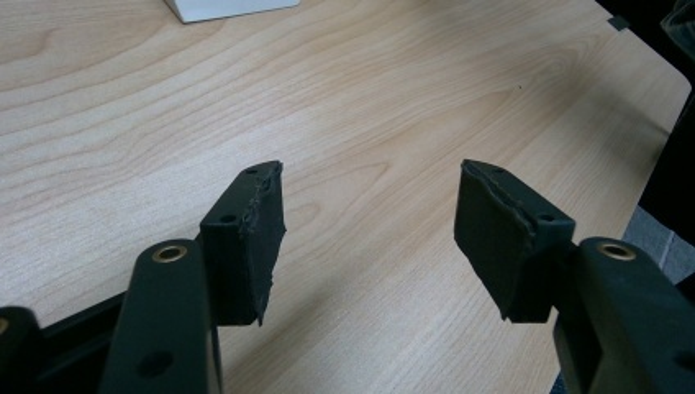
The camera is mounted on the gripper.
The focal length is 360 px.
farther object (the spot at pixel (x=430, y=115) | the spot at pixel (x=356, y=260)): the spot at pixel (x=430, y=115)
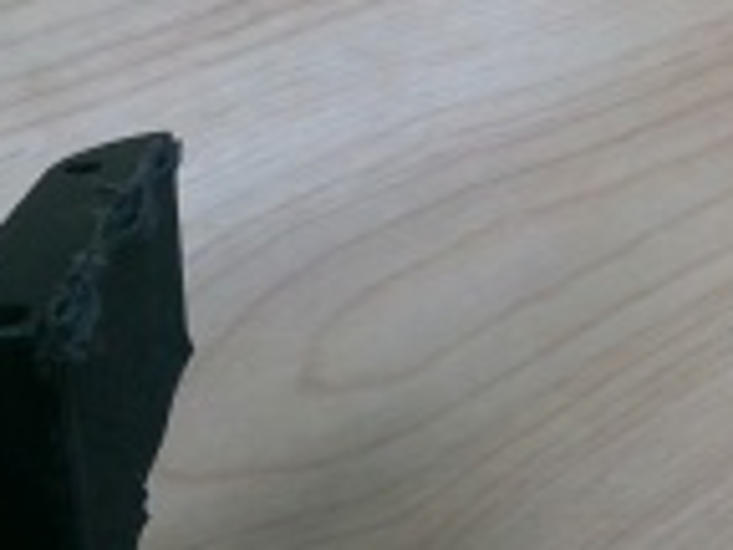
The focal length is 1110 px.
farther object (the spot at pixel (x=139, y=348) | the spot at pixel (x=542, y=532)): the spot at pixel (x=542, y=532)
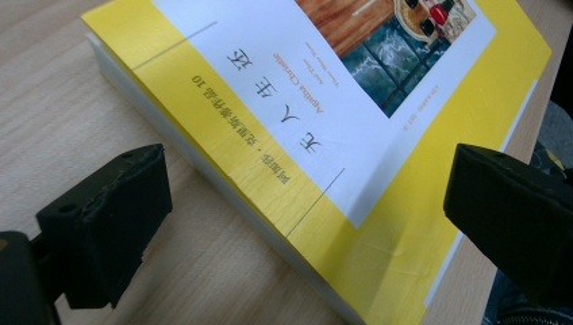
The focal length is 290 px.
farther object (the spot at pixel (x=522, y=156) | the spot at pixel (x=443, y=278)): the spot at pixel (x=522, y=156)
